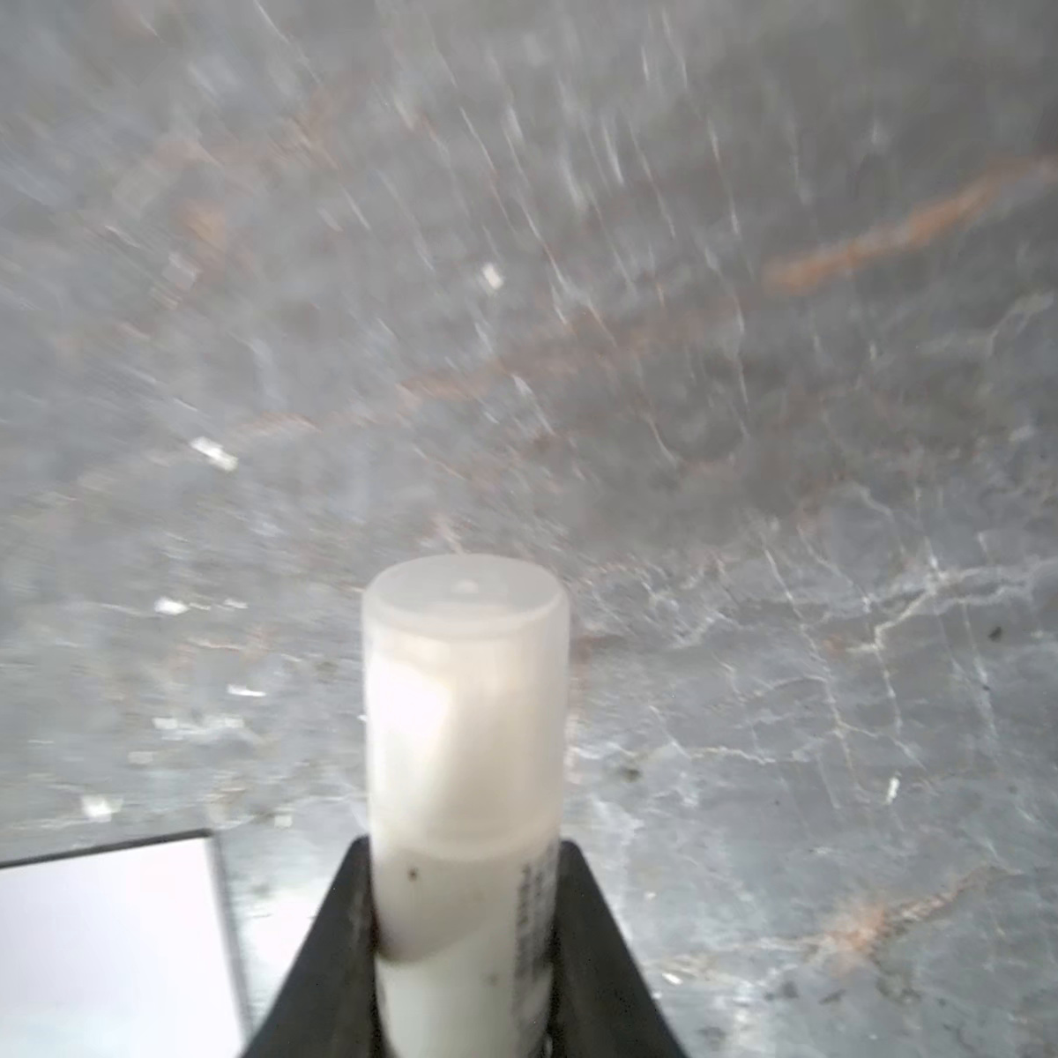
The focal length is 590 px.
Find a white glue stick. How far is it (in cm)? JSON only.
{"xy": [486, 986], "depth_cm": 6.8}
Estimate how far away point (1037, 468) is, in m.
0.152
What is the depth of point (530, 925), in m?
0.069
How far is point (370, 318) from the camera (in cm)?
19.3
